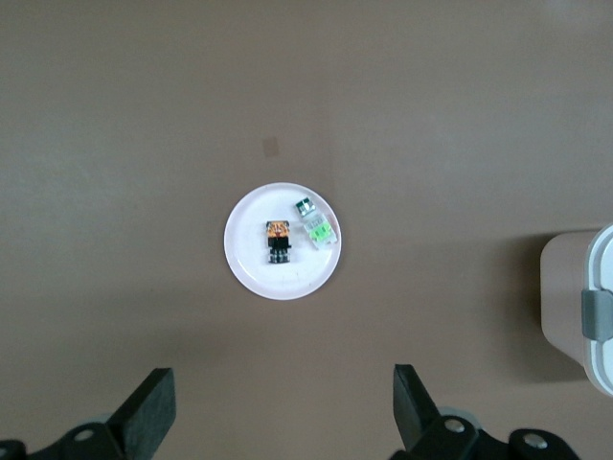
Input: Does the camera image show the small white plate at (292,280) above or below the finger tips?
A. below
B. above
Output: B. above
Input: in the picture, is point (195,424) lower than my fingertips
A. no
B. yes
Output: B. yes
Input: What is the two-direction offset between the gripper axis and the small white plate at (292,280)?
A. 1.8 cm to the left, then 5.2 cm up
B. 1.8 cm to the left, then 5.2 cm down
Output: B. 1.8 cm to the left, then 5.2 cm down
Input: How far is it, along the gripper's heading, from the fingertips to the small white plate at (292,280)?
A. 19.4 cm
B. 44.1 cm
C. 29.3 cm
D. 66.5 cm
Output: B. 44.1 cm
